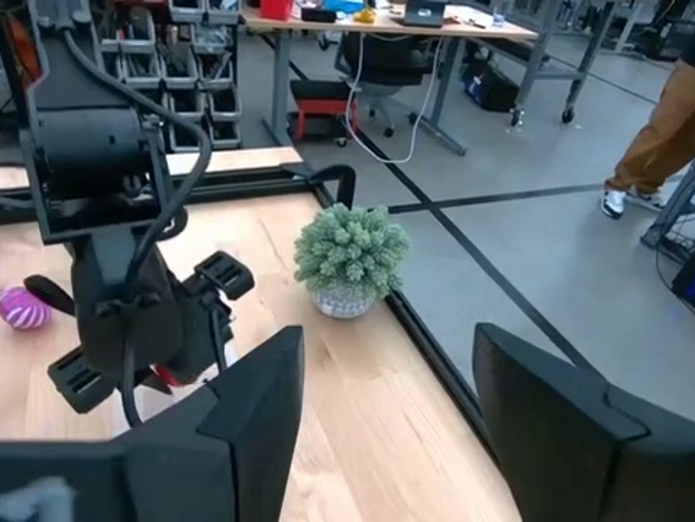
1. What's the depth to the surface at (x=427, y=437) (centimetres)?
Around 51cm.
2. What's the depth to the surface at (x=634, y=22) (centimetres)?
Around 564cm.
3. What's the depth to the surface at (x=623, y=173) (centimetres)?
Around 268cm.
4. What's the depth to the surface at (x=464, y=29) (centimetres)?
Around 261cm.
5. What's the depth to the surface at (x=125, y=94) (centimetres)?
Around 31cm.
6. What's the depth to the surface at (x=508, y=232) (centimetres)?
Around 247cm.
